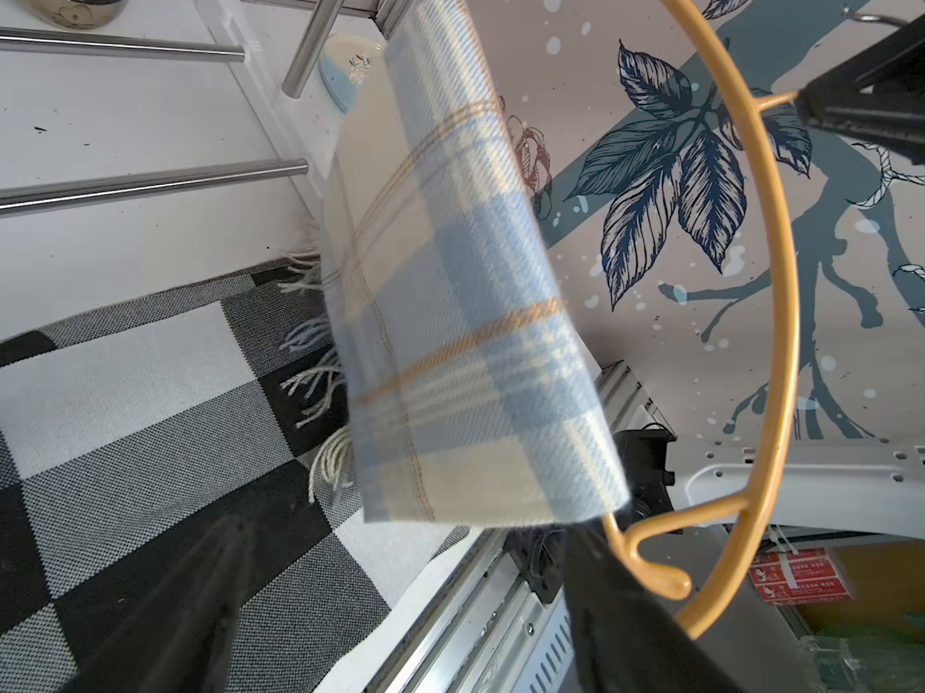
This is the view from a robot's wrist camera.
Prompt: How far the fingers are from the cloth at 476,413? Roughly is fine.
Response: 5 inches

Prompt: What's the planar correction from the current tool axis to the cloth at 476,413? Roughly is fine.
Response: right 1 inch, then down 3 inches

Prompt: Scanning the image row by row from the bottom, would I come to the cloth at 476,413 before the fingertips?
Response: no

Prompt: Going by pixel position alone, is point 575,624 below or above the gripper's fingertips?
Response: below

